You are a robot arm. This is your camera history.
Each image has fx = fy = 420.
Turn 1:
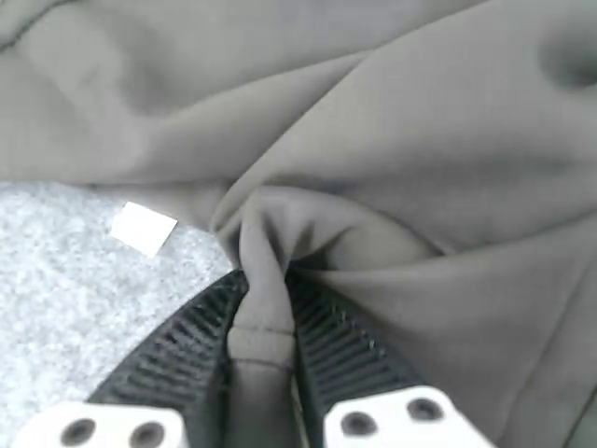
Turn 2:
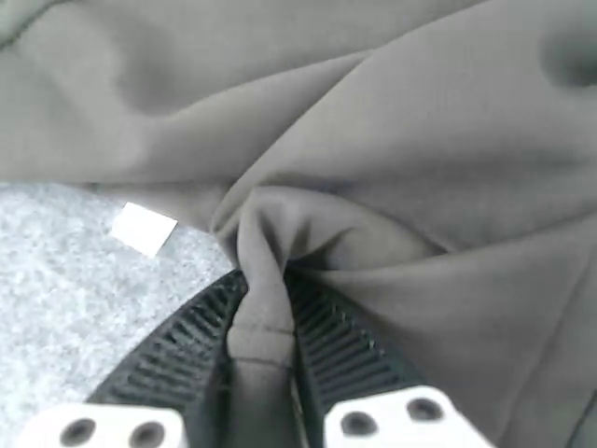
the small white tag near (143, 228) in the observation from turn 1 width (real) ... 0.6 inches
